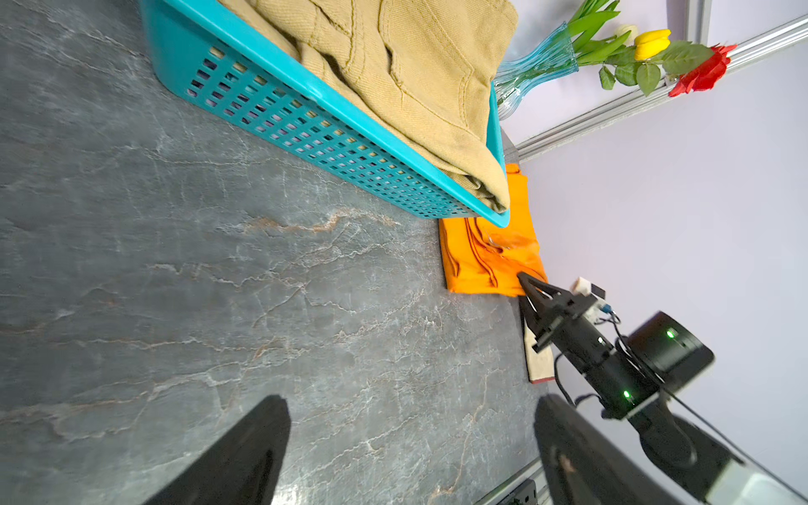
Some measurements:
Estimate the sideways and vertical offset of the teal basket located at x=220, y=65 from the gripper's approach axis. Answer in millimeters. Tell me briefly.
Go 98 millimeters left and 102 millimeters up.
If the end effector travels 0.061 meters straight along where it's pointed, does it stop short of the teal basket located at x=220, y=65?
yep
